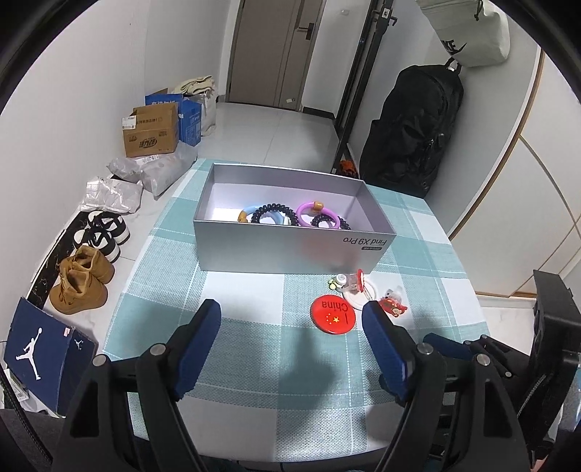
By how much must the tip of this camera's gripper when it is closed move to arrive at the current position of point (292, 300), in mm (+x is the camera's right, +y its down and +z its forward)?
(3, 14, 73)

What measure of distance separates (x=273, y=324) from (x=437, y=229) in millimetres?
330

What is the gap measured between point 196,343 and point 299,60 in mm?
2584

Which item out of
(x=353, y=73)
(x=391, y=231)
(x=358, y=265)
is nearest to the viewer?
(x=391, y=231)

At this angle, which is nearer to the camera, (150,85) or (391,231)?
(391,231)

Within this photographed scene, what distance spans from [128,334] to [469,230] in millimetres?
684

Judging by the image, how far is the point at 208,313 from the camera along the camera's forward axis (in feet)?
0.326

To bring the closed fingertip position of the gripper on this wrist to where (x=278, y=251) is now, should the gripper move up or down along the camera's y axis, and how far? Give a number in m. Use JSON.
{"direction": "up", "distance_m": 0.032}

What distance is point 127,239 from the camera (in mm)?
684

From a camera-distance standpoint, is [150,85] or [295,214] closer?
[295,214]

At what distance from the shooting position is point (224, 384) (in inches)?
5.47

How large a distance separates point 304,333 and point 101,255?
70.6cm

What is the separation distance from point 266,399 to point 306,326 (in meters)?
0.073

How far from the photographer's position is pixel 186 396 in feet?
0.410

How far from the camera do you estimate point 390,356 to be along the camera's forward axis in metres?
0.072

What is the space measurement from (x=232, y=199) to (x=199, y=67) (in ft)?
6.428

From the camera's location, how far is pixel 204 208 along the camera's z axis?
19.3cm

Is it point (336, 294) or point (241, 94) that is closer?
point (336, 294)

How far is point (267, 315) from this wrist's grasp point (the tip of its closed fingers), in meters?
0.065

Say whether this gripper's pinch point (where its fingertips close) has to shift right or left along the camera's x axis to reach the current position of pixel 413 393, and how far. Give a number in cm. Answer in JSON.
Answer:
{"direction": "right", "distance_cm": 3.9}

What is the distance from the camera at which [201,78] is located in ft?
3.369

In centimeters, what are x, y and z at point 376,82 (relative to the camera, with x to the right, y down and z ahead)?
(49.9, -94.9, 95.6)

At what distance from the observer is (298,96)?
204.8 centimetres

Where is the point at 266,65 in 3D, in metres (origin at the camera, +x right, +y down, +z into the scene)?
(-0.249, -1.932, 1.777)

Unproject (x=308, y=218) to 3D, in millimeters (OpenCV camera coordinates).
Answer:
(23, -38, 284)

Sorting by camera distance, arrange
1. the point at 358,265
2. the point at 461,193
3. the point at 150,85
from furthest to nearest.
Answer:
the point at 150,85
the point at 461,193
the point at 358,265

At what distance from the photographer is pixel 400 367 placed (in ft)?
0.207
